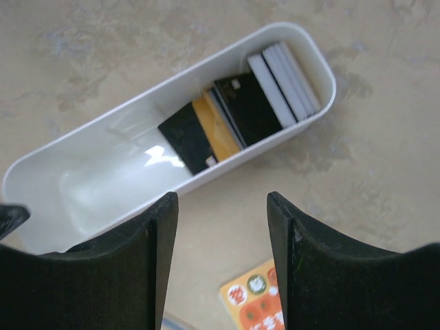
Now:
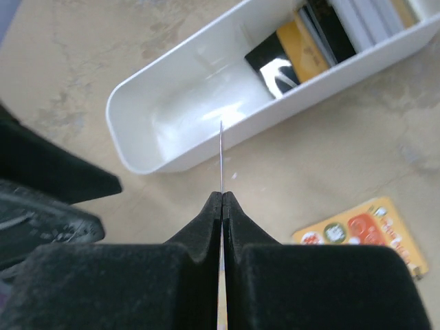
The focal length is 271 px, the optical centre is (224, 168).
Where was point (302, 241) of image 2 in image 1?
[228, 294]
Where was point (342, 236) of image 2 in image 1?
[263, 286]
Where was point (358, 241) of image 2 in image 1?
[276, 290]
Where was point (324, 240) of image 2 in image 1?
[247, 292]
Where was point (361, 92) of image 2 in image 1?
[272, 156]
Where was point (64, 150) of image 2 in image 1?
out of view
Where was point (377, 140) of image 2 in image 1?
[287, 198]
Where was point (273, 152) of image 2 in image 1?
[199, 210]
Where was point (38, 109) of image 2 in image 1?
out of view
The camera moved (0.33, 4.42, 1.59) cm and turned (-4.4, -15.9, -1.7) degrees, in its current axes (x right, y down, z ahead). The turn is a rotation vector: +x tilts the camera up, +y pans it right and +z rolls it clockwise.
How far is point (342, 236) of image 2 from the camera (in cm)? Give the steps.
Match in image 1: (263, 286)
Lens distortion: small
Corrected for the turn = (263, 286) rotated by (4.4, 15.9, 1.7) degrees = (339, 273)
Shift in y = 273 - 236 = 37 px
Pixels from centre = 273 - 168 = 105 px
Depth = (focal length · move down - pixels from centre · move ahead) / shift = (271 · 4.42 - 105 · 1.59) / 37 = (1197.82 - 166.95) / 37 = 1030.87 / 37 = 27.9 cm
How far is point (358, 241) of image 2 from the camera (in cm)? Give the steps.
Match in image 1: (276, 290)
Lens distortion: small
Corrected for the turn = (276, 290) rotated by (4.4, 15.9, 1.7) degrees = (354, 279)
Shift in y = 279 - 241 = 38 px
Pixels from centre = 279 - 168 = 111 px
Depth = (focal length · move down - pixels from centre · move ahead) / shift = (271 · 4.42 - 111 · 1.59) / 38 = (1197.82 - 176.49) / 38 = 1021.33 / 38 = 26.9 cm
